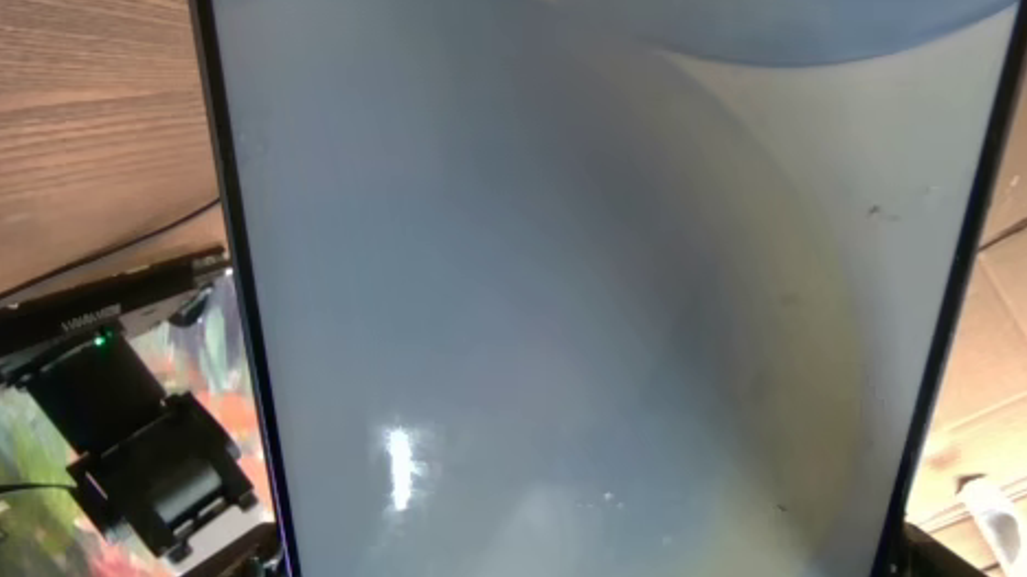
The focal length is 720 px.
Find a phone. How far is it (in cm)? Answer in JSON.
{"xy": [608, 137], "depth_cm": 7.0}
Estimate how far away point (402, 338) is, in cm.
7.8
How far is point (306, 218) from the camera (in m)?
0.073
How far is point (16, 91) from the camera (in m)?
0.241
